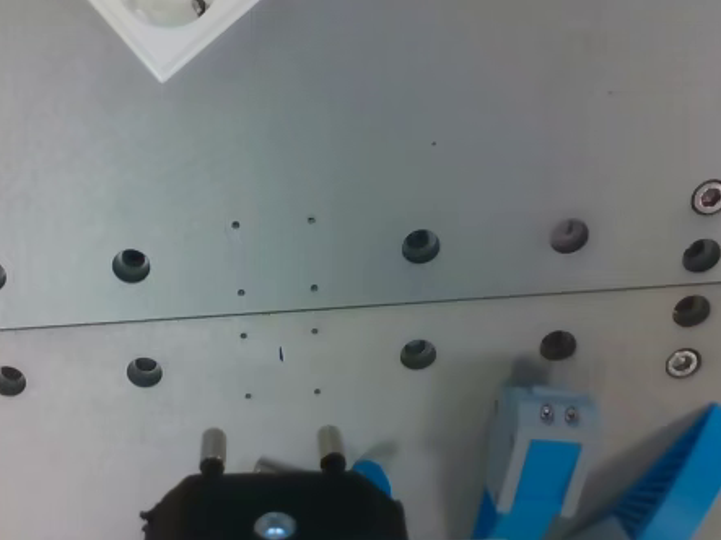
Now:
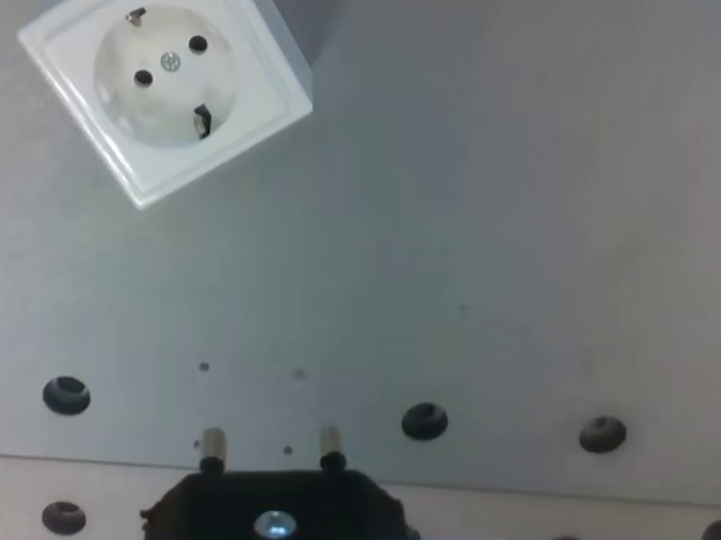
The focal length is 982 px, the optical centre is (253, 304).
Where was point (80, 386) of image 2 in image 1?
[141, 256]
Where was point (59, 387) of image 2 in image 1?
[124, 260]
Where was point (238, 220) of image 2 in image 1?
[243, 96]
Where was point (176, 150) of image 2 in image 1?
[182, 28]
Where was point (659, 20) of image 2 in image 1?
out of view
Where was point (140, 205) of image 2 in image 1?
[162, 80]
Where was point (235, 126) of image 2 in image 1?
[222, 1]
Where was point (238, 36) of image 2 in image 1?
out of view
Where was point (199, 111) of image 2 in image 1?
[196, 0]
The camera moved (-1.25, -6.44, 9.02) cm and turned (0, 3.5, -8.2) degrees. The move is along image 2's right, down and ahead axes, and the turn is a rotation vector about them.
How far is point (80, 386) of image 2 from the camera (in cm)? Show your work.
In image 1: (141, 256)
Lens distortion: small
Without the rotation = (141, 256) rotated by (0, -3.5, 8.2) degrees = (88, 236)
Parallax in y = 236 − 386 = -150 px
Pixels from centre = 236 − 304 = -68 px
Depth = (focal length × move down − pixels from centre × move ahead) / parallax = (982 × (-6.44) − (-68) × 9.02) / (-150) = (-6324.08 − (-613.36)) / (-150) = -5710.72 / (-150) = 38.1 cm
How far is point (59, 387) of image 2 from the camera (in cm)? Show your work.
In image 1: (124, 260)
Lens distortion: small
Without the rotation = (124, 260) rotated by (0, -3.5, 8.2) degrees = (70, 237)
Parallax in y = 237 − 387 = -150 px
Pixels from centre = 237 − 304 = -67 px
Depth = (focal length × move down − pixels from centre × move ahead) / parallax = (982 × (-6.44) − (-67) × 9.02) / (-150) = (-6324.08 − (-604.34)) / (-150) = -5719.74 / (-150) = 38.1 cm
